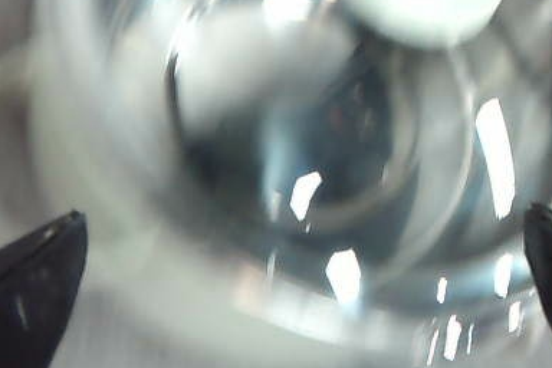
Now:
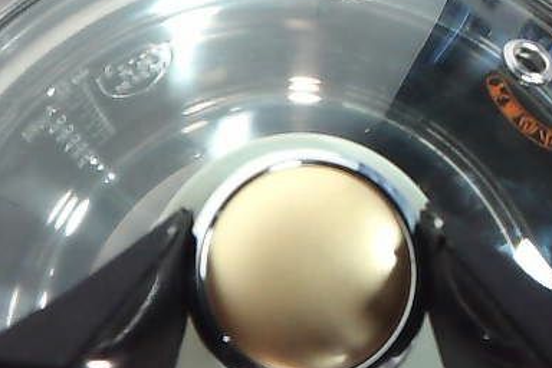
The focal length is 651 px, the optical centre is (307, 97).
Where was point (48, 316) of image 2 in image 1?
on the gripper
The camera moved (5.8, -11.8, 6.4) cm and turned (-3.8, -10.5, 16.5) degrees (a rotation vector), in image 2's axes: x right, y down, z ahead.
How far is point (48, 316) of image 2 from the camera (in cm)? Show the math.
Match in image 1: it moves with the camera, so can't triangulate
Estimated depth: about 10.0 cm
